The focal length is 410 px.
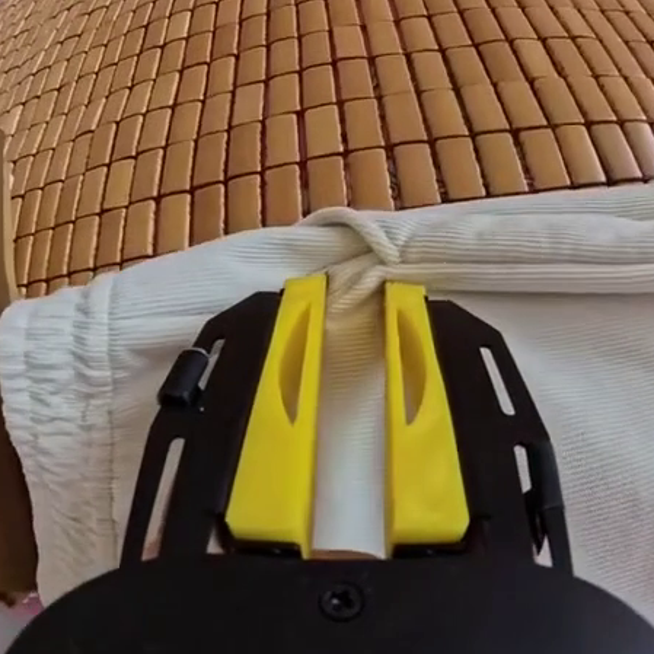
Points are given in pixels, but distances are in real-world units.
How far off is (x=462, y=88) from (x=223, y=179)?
0.520 feet

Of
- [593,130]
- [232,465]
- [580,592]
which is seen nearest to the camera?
[580,592]

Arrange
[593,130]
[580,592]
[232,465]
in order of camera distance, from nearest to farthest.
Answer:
[580,592], [232,465], [593,130]

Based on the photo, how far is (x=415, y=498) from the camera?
0.068 metres

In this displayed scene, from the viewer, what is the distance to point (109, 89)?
276mm

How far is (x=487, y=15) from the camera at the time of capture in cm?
22.6

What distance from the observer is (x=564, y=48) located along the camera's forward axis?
0.688 feet

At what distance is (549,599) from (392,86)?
26.0 cm

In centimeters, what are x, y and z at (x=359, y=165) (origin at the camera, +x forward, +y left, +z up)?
(21.7, -1.7, 9.0)

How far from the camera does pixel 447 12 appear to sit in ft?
0.767

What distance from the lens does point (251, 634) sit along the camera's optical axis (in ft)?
0.154

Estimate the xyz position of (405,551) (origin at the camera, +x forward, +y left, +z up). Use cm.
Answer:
(6.4, -1.3, -3.9)

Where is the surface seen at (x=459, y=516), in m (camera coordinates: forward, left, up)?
(0.065, -0.022, -0.033)

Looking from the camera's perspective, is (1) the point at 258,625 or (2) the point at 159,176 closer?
(1) the point at 258,625

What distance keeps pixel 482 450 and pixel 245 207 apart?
0.192 metres

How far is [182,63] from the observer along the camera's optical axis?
0.267m

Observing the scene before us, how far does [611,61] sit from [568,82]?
4.9 cm

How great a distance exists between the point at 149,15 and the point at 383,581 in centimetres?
44.1

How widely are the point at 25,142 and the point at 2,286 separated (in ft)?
0.500

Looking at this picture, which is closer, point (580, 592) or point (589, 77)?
point (580, 592)

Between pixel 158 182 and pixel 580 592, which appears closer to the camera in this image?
pixel 580 592

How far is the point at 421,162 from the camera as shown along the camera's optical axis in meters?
0.212

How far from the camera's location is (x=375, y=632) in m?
0.047
